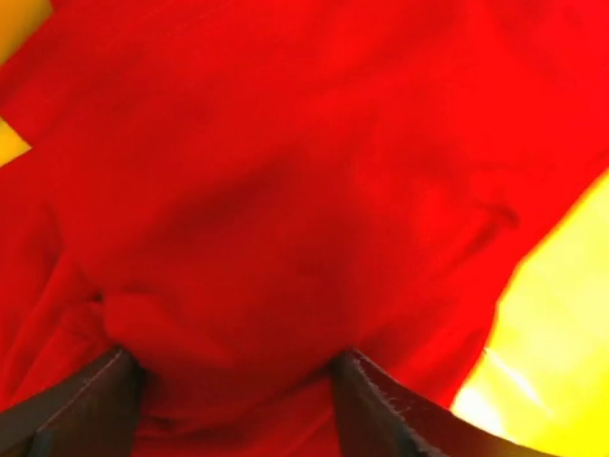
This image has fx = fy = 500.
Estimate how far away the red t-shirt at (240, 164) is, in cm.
14.2
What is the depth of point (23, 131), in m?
0.144
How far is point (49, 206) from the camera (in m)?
0.148
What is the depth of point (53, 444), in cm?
8.0
